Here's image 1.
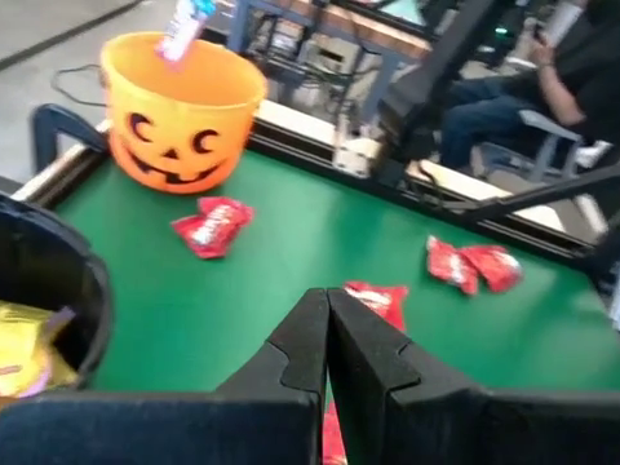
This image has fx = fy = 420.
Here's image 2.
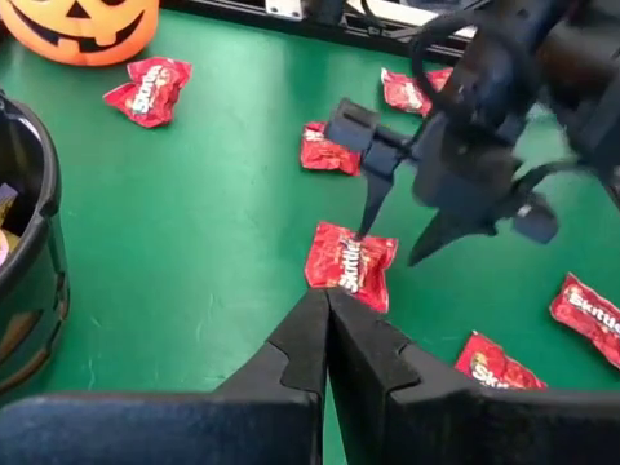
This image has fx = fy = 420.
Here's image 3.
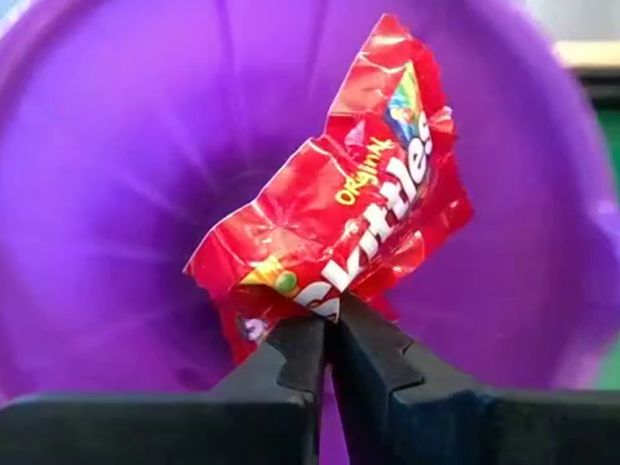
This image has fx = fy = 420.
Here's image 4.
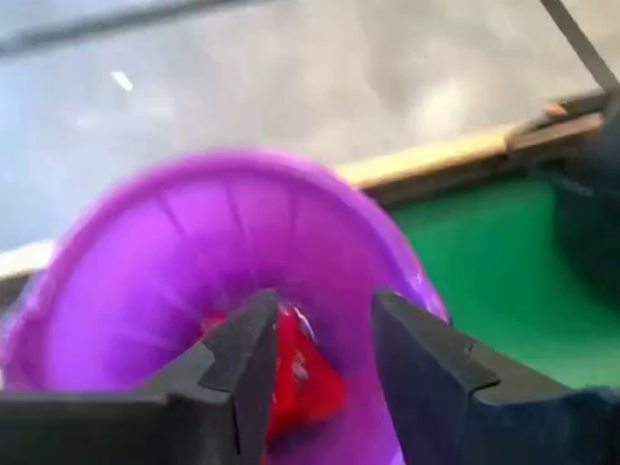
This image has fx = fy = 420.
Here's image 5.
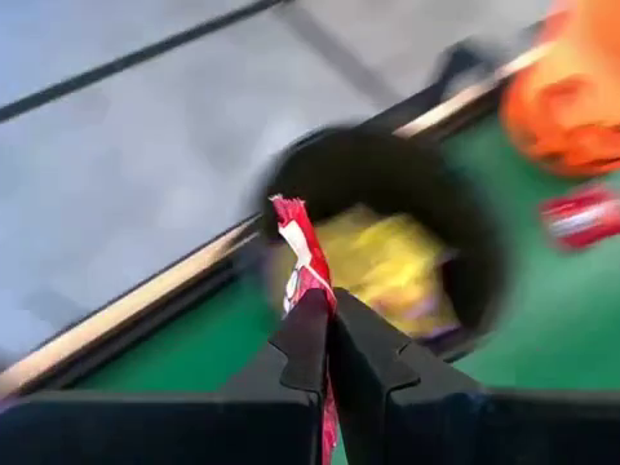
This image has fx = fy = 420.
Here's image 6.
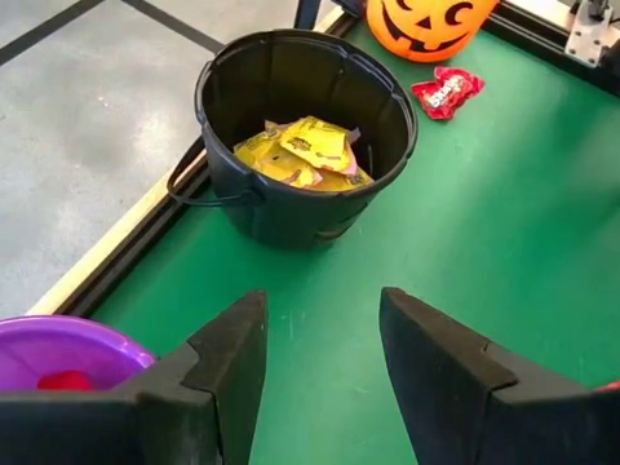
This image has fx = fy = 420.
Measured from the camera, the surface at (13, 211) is 125.1 centimeters away.
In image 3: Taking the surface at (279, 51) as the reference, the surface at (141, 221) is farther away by 2.7 centimeters.
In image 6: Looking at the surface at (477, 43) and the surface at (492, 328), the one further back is the surface at (477, 43).
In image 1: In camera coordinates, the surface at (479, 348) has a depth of 48.2 centimeters.
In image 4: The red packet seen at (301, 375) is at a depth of 24.2 centimeters.
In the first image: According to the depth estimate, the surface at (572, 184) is 59.3 centimeters from the camera.
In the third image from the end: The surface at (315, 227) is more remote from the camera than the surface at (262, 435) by 12.9 centimeters.
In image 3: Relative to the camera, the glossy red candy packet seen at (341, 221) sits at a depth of 9.3 centimeters.
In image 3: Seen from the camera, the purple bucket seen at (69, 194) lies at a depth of 12.6 centimeters.
